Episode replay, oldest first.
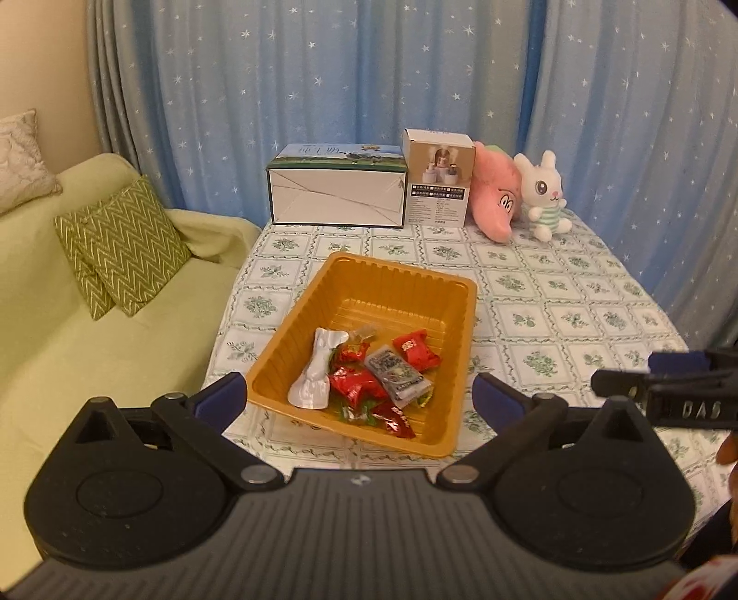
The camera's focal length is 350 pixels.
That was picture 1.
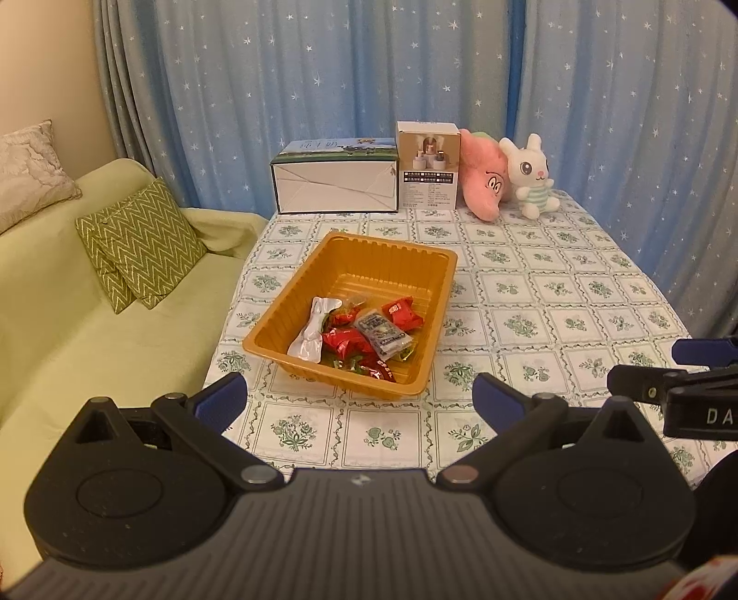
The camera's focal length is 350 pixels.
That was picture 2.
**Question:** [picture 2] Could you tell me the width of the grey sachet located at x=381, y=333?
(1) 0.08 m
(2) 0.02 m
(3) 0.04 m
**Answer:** 3

